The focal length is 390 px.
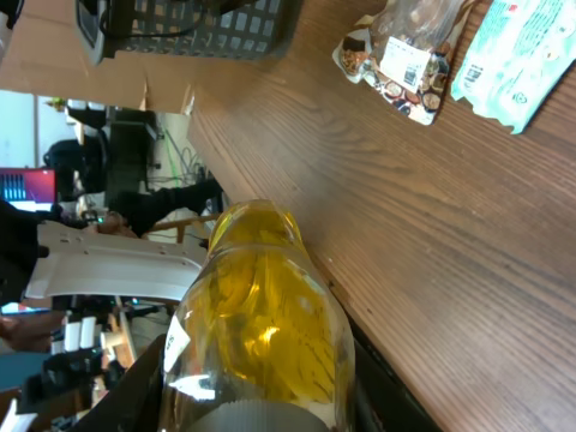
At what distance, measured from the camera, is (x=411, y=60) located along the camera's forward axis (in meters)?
0.380

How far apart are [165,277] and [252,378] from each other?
0.407 metres

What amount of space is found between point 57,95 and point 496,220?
89.7cm

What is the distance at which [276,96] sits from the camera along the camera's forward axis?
2.115 ft

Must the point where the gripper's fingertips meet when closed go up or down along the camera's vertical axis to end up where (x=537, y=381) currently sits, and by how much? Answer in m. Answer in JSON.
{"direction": "down", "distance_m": 0.103}

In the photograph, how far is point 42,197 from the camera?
2.837 m

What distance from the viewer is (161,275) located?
0.444 meters

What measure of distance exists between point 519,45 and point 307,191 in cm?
32.6

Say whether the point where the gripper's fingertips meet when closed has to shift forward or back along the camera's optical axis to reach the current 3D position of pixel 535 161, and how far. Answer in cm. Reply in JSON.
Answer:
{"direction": "forward", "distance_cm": 23.5}

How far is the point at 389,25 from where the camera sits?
407mm

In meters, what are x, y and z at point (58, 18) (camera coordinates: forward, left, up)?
(0.745, 0.459, 0.395)

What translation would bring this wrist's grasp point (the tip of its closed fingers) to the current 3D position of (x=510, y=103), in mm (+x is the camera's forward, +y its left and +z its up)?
(231, -187, 127)

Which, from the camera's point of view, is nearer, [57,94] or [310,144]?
[310,144]

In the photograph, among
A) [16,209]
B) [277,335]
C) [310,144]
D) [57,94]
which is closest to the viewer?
[277,335]

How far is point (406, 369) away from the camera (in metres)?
0.442

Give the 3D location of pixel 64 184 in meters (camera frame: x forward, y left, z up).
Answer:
(3.032, 1.808, 0.257)

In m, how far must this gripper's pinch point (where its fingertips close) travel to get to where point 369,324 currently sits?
0.418

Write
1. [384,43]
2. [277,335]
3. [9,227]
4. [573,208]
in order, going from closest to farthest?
[277,335], [573,208], [9,227], [384,43]

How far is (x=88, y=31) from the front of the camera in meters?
0.496

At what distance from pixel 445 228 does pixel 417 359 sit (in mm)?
148

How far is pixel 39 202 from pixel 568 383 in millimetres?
3293

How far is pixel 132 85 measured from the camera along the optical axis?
2.970 ft

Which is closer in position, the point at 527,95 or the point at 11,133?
the point at 527,95

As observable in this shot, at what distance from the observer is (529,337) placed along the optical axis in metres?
0.335

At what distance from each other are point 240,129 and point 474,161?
1.573 feet

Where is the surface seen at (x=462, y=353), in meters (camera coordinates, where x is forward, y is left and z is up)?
(0.385, -0.169, -0.133)

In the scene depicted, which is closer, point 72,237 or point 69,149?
point 72,237
